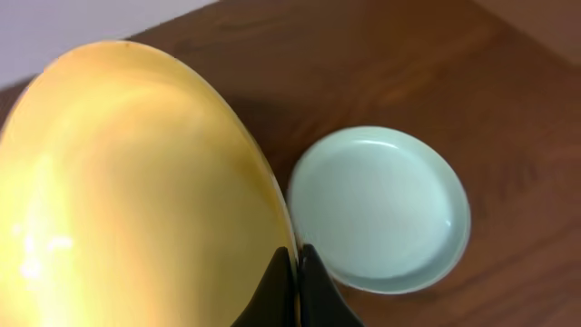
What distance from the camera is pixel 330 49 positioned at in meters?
0.465

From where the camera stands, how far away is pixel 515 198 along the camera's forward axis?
0.329 meters

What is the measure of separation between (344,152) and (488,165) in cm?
17.3

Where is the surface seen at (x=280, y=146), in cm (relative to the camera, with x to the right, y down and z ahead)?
(-0.9, -2.0, 38.2)

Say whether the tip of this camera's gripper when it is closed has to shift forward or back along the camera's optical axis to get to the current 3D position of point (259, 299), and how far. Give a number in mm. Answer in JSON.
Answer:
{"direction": "back", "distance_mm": 32}

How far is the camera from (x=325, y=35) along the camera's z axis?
1.577 feet

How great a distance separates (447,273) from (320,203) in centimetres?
14.5

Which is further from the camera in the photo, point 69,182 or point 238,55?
point 238,55

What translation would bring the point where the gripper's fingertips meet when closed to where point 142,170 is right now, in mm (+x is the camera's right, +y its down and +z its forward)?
(-79, -30, 66)

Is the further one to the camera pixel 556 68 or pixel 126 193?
pixel 556 68

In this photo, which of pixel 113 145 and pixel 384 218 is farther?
pixel 384 218

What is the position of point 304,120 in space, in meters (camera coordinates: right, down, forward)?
(0.023, -0.057, 0.400)

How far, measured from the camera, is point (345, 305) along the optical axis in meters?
0.060

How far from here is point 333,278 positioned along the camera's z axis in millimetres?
299

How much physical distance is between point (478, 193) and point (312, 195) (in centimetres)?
19.0

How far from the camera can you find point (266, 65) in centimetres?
45.5

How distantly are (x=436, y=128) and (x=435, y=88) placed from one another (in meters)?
0.070

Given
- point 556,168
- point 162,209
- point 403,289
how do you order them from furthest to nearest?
point 556,168
point 403,289
point 162,209

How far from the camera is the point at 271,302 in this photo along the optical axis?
0.062m

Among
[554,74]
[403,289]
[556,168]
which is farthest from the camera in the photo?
[554,74]

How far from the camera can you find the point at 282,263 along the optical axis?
3.13 inches

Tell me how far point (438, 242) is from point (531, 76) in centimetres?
29.6

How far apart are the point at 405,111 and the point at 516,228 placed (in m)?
0.185

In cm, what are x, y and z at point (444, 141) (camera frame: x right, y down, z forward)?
(19.9, -2.7, 37.2)

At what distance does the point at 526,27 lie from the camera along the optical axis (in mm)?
461

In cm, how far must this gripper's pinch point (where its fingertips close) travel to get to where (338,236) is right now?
23.4

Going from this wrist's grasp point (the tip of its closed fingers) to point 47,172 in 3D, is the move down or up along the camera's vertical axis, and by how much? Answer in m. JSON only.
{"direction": "up", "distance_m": 0.029}
